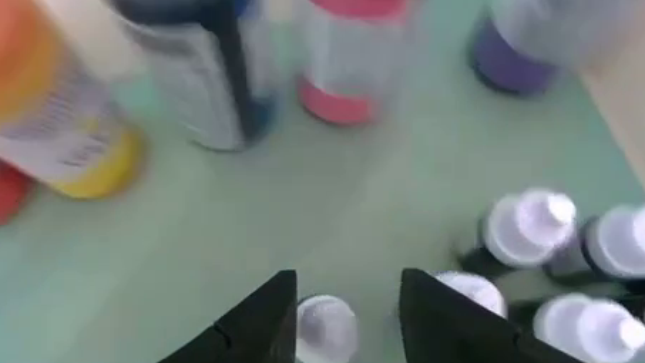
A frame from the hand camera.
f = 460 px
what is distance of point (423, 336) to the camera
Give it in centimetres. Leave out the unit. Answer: 8.7
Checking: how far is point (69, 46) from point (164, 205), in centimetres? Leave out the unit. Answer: 6.0
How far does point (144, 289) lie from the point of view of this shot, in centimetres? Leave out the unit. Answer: 14.1
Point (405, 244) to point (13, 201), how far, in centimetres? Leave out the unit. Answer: 12.7
